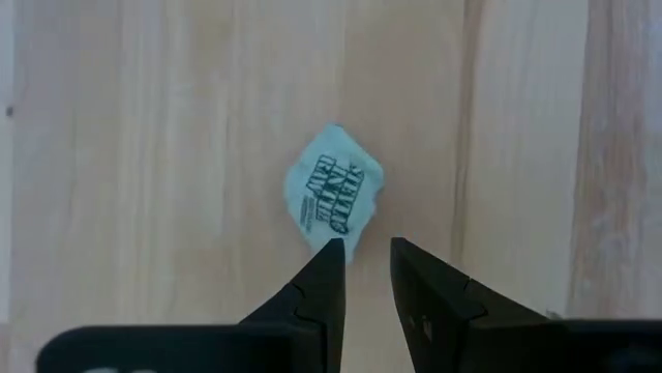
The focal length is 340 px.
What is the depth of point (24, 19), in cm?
14.6
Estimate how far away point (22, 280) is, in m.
0.15
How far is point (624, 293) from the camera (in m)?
0.14
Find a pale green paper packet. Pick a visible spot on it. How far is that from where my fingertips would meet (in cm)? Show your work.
Where the fingertips would meet: pixel (364, 248), depth ≈ 11.0 cm
Pale green paper packet: pixel (334, 179), depth ≈ 12.8 cm
Ahead = object depth − fingertip depth = 12.8 − 11.0 = 1.8 cm
Right of the fingertips ≈ -1.0 cm
Down from the fingertips ≈ -2.3 cm
Straight-line distance = √(ahead² + right² + down²) = √(1.8² + (-1.0)² + (-2.3)²) = 3.1 cm
